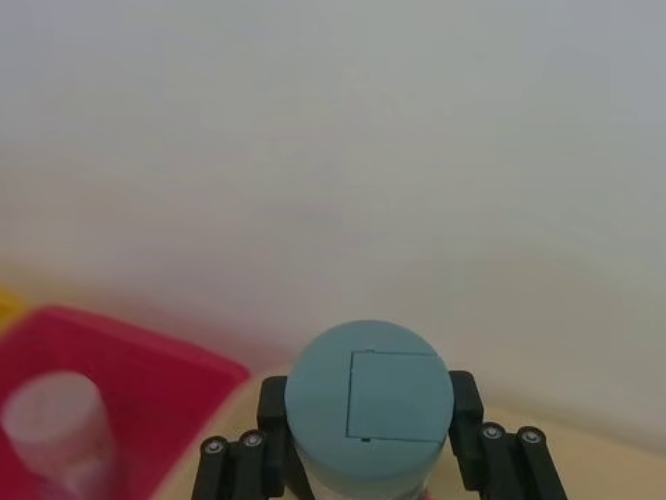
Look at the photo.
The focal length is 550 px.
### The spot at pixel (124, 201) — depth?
39.2 centimeters

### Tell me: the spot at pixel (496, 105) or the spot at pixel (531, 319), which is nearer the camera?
The spot at pixel (496, 105)

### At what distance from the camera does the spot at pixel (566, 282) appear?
30.4 centimeters

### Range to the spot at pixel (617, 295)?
29.7 centimeters

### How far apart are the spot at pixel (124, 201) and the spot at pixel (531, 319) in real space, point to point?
28.4 centimeters

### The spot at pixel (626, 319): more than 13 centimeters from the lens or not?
Yes

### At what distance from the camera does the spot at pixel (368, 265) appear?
34.5 centimeters

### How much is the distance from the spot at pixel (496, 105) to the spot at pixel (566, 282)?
10.7 centimeters

